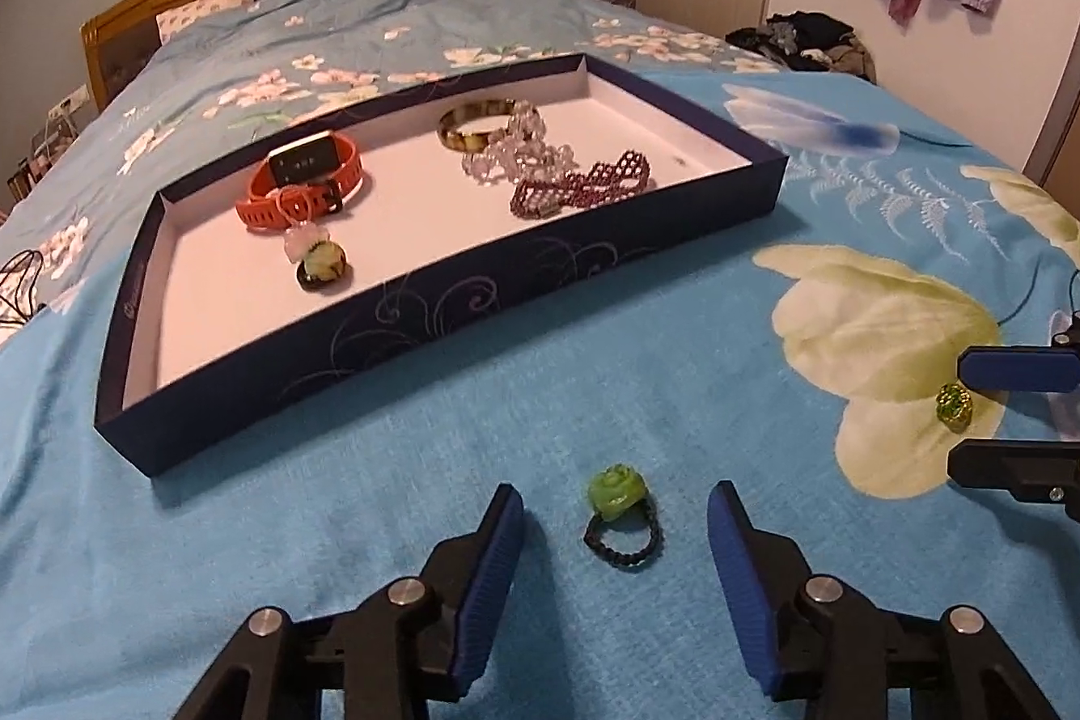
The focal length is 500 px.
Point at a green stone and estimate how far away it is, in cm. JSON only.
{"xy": [616, 489], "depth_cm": 12.5}
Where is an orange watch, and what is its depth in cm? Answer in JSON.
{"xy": [297, 196], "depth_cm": 19.0}
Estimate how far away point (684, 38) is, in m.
0.79
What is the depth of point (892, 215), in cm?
24.3
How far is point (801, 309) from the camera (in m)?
0.18
